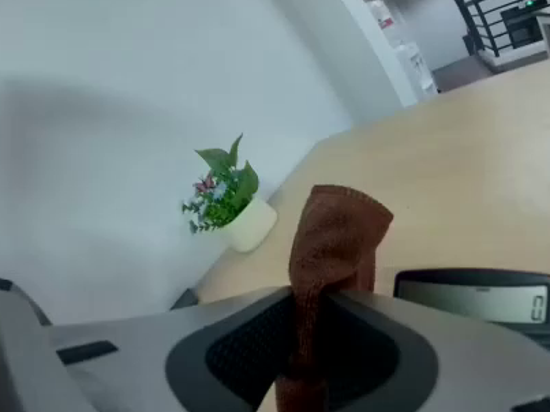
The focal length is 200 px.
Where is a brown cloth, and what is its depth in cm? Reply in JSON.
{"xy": [341, 225], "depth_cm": 9.8}
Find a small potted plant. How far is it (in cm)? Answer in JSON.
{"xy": [223, 203], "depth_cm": 38.7}
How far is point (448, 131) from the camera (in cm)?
35.1
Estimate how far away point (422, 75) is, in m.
1.557
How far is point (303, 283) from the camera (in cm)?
9.3
